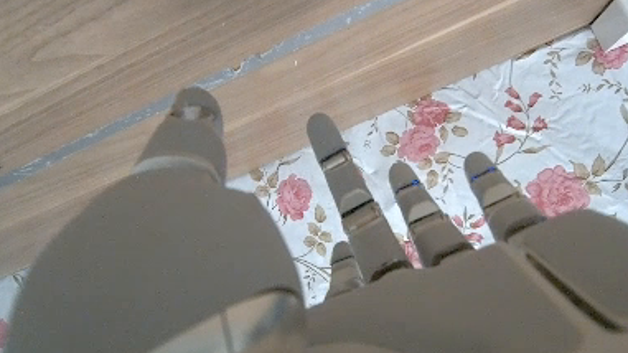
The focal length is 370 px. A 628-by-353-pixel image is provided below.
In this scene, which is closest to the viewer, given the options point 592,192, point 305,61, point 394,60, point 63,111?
point 63,111

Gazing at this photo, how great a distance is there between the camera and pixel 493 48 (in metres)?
0.466

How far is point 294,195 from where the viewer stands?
23.02 inches

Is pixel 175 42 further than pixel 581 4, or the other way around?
pixel 581 4

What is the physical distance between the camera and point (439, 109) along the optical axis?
53.8cm

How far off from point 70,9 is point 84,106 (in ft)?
0.337

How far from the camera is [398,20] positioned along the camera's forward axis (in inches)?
13.17

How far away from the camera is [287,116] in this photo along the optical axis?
0.450m

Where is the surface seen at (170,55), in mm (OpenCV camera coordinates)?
(-104, -82, 280)

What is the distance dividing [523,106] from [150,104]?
480 millimetres

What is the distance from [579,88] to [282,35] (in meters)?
0.449

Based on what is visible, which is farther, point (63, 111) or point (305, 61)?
point (305, 61)

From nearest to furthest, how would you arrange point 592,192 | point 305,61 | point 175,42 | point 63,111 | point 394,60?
point 175,42 < point 63,111 < point 305,61 < point 394,60 < point 592,192

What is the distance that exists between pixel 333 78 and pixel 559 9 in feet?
0.954

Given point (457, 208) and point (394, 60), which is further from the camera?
point (457, 208)

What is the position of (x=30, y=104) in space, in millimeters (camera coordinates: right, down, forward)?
(-202, -47, 283)

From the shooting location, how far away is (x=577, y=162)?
1.566ft

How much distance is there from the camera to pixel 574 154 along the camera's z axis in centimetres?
48.0

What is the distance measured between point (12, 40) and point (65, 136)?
0.410 feet

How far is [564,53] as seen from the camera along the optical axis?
19.87 inches

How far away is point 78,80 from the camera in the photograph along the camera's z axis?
27.5cm

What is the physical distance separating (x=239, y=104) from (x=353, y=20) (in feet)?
0.466

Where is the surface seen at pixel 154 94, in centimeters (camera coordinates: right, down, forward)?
(-13.2, -6.3, 32.0)
